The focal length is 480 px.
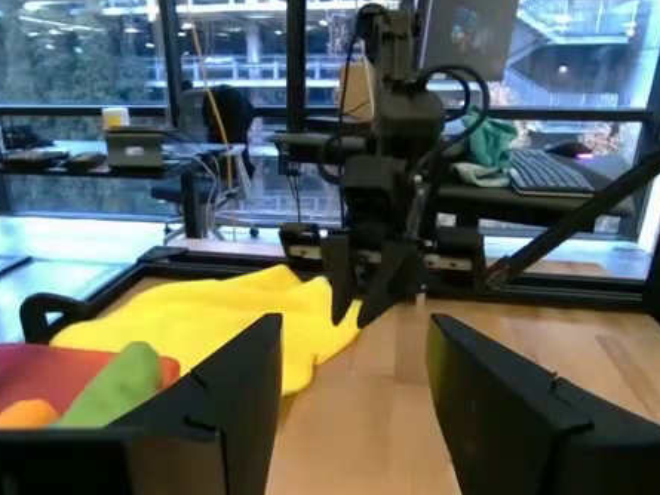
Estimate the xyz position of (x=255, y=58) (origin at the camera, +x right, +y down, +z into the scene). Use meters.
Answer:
(-0.506, -1.281, 3.255)

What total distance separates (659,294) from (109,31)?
3759mm

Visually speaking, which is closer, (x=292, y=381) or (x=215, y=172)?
(x=292, y=381)

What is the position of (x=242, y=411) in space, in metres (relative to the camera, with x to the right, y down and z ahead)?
(-0.013, 0.023, 0.068)

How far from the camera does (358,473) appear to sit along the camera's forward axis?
1.250 ft

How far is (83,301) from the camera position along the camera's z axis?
603 millimetres

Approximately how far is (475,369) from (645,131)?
3.771 m

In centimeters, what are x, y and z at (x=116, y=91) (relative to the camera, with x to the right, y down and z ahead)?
(-158.4, -115.9, 350.8)

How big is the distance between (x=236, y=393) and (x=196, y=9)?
3676 millimetres

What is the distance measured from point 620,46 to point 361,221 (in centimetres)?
343.7

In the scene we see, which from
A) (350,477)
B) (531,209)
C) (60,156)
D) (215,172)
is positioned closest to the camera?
(350,477)

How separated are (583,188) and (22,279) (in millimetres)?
2959

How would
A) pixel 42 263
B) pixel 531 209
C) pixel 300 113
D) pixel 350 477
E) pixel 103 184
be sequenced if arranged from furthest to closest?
pixel 103 184 → pixel 42 263 → pixel 300 113 → pixel 531 209 → pixel 350 477

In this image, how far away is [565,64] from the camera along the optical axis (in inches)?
124.11

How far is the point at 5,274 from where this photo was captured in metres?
2.833

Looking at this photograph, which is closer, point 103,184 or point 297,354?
point 297,354

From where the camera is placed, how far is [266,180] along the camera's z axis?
3.330 m

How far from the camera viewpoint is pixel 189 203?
7.673 feet

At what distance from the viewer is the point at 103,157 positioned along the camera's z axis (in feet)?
6.576

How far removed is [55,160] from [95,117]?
5.728ft

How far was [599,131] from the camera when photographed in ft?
10.585

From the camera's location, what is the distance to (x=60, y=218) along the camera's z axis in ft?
12.366

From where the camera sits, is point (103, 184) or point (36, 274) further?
point (103, 184)
